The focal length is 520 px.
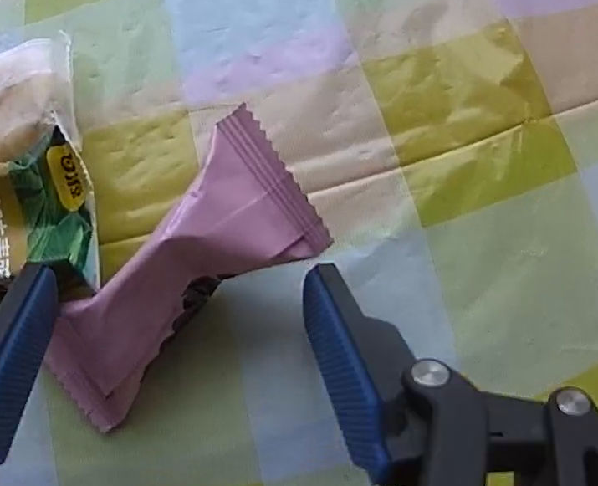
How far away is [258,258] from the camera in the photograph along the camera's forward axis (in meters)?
0.11

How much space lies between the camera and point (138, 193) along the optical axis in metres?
0.14

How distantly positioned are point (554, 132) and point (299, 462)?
0.12m

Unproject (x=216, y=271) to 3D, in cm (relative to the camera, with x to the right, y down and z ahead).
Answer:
(-1.8, 0.6, 11.3)

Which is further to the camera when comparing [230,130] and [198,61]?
[198,61]

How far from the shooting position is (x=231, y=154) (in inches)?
4.40

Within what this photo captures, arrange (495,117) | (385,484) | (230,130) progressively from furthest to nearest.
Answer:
(495,117) > (230,130) > (385,484)

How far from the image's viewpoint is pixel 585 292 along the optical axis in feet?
0.45

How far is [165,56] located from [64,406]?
11.4 centimetres

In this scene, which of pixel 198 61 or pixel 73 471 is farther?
pixel 198 61

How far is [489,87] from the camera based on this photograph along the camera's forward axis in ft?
0.50

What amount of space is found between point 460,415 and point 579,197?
97 millimetres

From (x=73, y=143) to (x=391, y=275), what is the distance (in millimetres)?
95

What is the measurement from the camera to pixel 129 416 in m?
0.13

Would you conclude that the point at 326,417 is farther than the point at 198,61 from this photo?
No

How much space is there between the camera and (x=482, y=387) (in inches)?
5.13

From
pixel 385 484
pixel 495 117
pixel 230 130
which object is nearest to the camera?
pixel 385 484

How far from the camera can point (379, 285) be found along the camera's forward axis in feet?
0.45

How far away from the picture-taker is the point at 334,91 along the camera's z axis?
15.2cm

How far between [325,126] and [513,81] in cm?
6.5

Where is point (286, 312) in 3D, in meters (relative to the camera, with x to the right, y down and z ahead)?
(-0.003, 0.018, 0.137)

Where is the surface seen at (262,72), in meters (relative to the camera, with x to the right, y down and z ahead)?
(-0.011, -0.053, 0.154)

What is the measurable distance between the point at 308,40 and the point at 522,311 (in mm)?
106
